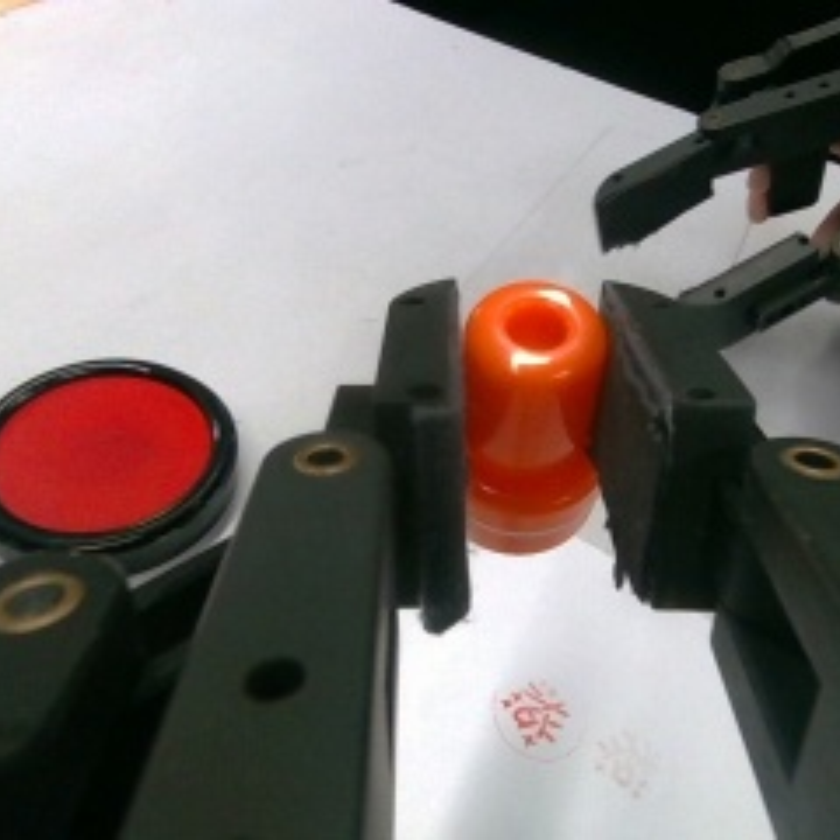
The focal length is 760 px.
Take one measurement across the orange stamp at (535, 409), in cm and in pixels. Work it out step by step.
Physical size: about 4.1 cm
Edges: (535, 281), (535, 551)
Size in the image = 551 - 281 = 270 px
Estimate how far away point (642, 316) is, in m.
0.102
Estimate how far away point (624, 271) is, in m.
0.329
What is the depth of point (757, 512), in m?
0.076
